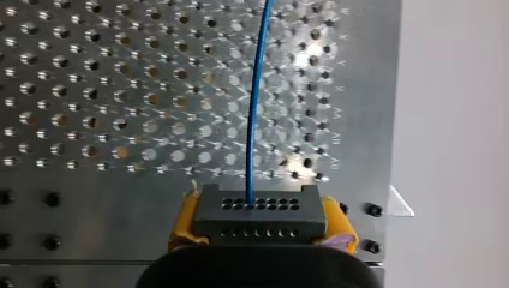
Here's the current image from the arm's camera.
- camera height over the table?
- roughly 12.0 inches
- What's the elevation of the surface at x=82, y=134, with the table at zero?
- roughly 1.4 inches
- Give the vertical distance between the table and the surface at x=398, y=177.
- roughly 0.0 inches
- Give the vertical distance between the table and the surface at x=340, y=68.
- roughly 1.0 inches
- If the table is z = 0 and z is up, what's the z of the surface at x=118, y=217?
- roughly 1.5 inches
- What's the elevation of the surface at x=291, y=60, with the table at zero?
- roughly 1.0 inches
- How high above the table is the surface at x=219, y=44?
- roughly 1.1 inches
